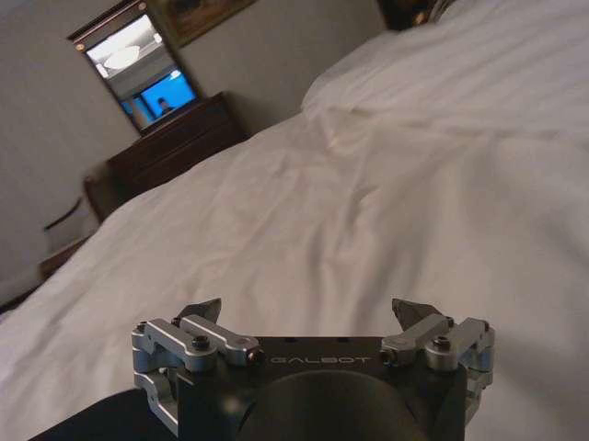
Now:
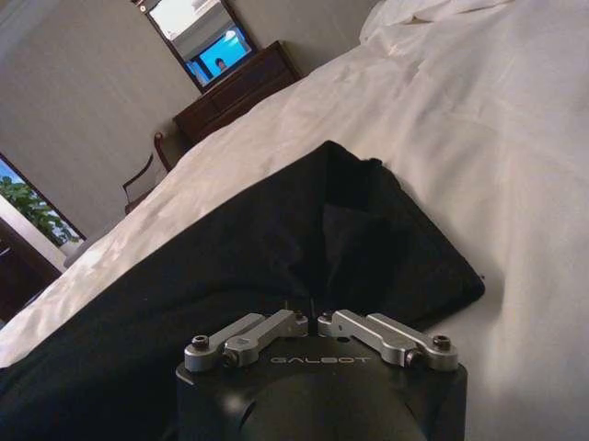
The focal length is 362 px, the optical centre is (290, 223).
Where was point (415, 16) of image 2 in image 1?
[356, 109]
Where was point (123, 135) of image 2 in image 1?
[49, 174]
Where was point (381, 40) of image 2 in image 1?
[322, 125]
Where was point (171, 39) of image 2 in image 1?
[109, 76]
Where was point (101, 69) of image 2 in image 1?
[27, 103]
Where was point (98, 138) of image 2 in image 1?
[18, 176]
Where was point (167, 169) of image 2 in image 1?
[97, 216]
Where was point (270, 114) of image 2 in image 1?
[205, 192]
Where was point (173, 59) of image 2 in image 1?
[109, 98]
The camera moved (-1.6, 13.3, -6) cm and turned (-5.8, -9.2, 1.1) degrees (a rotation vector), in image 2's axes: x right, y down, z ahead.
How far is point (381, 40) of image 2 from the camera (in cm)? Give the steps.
Same point in image 1: (322, 125)
Lens distortion: small
Corrected for the turn = (322, 125) rotated by (5.8, 9.2, -1.1) degrees = (382, 80)
Disparity in y = 80 - 40 = 40 px
Pixels from centre = 80 - 223 = -143 px
Depth = (focal length * move down - pixels from centre * move ahead) / disparity = (362 * 13.3 - (-143) * (-6)) / 40 = (4814.6 - 858) / 40 = 3956.6 / 40 = 98.9 cm
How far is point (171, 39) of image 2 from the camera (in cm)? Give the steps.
Same point in image 1: (109, 76)
Lens distortion: small
Corrected for the turn = (109, 76) rotated by (5.8, 9.2, -1.1) degrees = (167, 46)
Disparity in y = 46 - 39 = 7 px, too small to triangulate
Depth: about 335.3 cm
